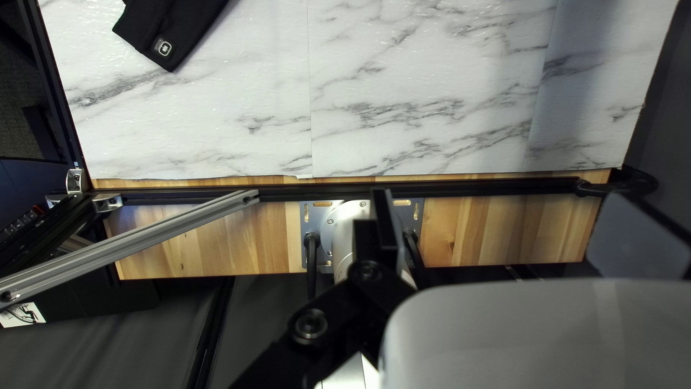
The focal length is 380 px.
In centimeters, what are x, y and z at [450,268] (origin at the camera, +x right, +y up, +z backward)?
(20.3, -12.5, -66.1)

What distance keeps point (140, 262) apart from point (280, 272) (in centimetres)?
21.7

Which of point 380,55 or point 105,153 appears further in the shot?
point 105,153

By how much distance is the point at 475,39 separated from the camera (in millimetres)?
476

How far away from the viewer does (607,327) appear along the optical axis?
70 millimetres

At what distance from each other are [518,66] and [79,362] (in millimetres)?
1042

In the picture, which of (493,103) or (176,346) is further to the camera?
(176,346)

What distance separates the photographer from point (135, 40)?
0.44 meters

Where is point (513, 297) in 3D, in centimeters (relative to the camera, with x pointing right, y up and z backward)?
(3.6, -2.0, -7.6)

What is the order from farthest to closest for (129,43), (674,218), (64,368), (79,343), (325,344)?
1. (79,343)
2. (64,368)
3. (674,218)
4. (129,43)
5. (325,344)

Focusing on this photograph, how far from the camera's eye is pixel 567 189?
563 mm

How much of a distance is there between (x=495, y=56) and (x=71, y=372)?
3.369 ft

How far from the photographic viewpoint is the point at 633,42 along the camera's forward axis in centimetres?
48.8

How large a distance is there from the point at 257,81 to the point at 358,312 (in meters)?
0.43

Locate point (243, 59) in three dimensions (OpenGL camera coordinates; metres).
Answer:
(-0.113, 0.170, -0.469)

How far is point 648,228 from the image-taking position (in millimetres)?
122

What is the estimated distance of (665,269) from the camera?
11.5cm

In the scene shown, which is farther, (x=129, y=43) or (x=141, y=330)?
(x=141, y=330)

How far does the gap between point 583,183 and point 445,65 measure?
0.28m

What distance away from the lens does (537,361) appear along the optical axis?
0.210 feet

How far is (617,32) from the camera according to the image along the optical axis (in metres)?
0.48

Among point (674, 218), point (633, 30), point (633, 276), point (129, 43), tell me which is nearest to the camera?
point (633, 276)

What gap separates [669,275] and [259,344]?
2.985 feet
